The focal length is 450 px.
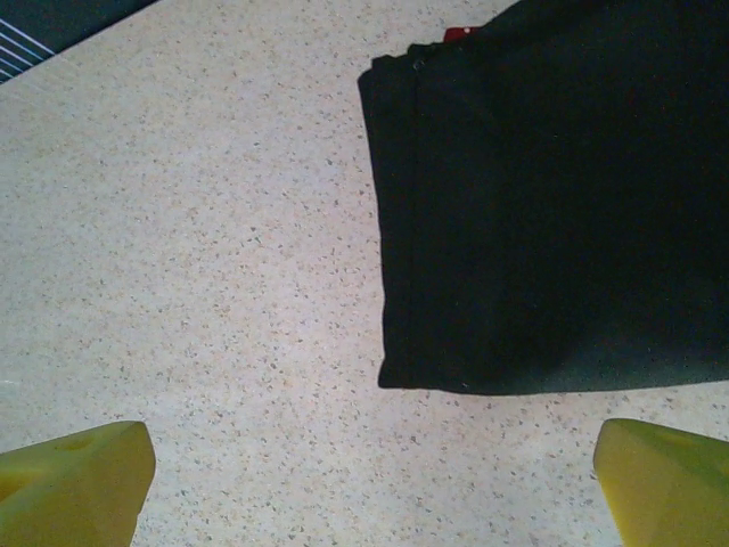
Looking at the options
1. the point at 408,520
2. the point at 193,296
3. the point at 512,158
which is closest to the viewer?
the point at 512,158

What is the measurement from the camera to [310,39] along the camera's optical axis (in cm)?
34.9

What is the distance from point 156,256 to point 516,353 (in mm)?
307

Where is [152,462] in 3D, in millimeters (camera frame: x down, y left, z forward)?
(40, 46, 95)

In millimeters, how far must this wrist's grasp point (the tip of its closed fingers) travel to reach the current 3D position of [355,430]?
205

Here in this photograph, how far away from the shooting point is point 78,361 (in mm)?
400

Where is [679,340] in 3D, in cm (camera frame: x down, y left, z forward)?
(2.7, -13.4, 18.9)

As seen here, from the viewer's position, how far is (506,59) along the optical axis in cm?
23.5

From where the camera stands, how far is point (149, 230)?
0.387m

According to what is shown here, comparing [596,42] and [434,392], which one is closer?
[596,42]

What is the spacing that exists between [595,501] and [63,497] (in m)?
0.247

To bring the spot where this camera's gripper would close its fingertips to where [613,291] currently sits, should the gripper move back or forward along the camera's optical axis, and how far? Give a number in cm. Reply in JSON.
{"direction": "forward", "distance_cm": 11.0}

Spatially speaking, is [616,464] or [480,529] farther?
[480,529]

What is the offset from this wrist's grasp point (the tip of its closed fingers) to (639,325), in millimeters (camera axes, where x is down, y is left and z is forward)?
(-14, -120, 103)

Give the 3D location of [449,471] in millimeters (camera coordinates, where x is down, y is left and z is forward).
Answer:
(114, -49, 262)

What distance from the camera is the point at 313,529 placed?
28.9cm

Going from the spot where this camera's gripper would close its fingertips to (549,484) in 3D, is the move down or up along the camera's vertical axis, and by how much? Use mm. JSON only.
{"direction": "down", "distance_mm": 78}

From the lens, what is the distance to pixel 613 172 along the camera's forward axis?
0.208m

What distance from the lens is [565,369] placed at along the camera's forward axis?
0.668ft

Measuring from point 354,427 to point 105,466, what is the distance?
223mm

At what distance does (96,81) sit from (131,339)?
27.2cm

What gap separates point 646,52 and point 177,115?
357 millimetres

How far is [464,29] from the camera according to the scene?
28.8cm

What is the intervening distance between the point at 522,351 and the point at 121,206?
1.216 feet

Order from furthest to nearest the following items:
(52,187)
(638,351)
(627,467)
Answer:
(52,187), (638,351), (627,467)

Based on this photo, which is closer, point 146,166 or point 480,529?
point 480,529

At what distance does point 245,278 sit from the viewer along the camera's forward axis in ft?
1.115
